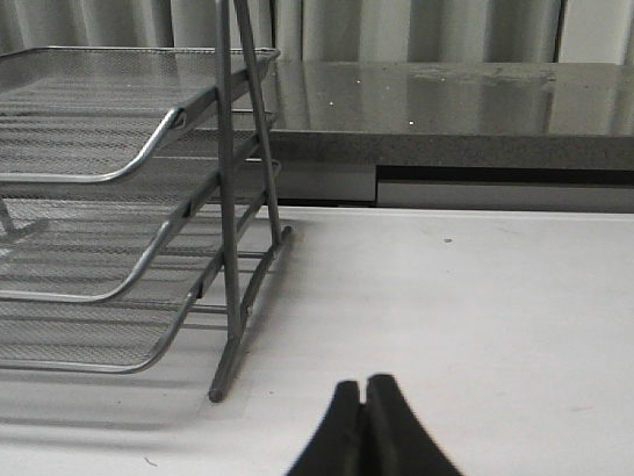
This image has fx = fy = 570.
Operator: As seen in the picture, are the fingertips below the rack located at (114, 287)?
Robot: yes
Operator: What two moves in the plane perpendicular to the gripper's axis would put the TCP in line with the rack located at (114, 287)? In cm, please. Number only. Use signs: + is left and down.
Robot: (+14.5, +5.6)
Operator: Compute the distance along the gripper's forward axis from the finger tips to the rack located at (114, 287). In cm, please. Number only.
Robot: 20.4
